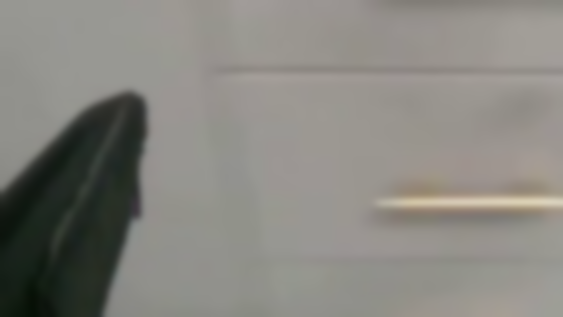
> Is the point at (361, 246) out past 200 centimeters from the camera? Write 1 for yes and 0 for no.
0
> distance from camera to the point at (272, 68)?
Approx. 53.3 centimeters
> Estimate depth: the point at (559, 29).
Approx. 48.9 centimeters
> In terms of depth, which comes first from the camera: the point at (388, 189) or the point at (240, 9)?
The point at (240, 9)
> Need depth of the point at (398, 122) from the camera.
Approx. 56.1 centimeters
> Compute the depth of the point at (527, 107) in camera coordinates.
Approx. 54.1 centimeters
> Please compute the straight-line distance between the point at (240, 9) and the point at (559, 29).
Approx. 22.9 centimeters
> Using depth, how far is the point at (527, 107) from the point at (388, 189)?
Approx. 14.1 centimeters
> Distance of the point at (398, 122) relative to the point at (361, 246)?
Approx. 15.7 centimeters
